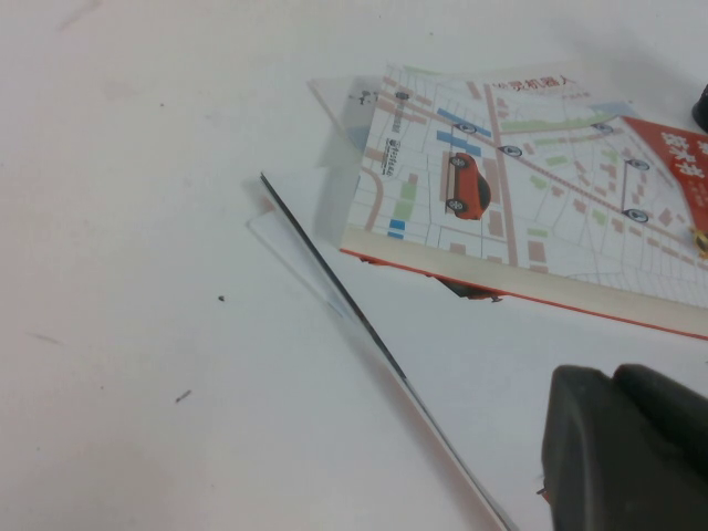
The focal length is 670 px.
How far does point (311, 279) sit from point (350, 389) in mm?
65

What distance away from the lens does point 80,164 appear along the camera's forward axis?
0.364 meters

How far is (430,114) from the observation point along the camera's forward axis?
41.2 cm

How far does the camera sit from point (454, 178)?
1.217 ft

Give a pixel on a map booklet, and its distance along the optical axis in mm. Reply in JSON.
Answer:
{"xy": [532, 211], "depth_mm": 362}

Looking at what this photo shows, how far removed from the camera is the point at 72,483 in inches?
9.64

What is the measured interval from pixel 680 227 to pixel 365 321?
196mm

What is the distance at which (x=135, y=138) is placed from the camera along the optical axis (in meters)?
0.382

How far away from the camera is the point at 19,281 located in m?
0.305

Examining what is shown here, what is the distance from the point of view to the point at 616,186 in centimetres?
39.4

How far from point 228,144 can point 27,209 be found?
0.111 metres

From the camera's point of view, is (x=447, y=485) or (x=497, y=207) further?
(x=497, y=207)

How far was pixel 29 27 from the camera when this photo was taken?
441mm

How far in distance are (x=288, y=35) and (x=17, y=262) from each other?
0.254 m

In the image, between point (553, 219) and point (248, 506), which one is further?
point (553, 219)

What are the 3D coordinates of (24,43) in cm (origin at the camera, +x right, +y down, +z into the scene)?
(-21.0, -14.5, 42.9)

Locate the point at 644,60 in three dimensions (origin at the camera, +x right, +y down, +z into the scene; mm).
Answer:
(225, -166, 531)

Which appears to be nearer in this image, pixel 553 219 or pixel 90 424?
pixel 90 424
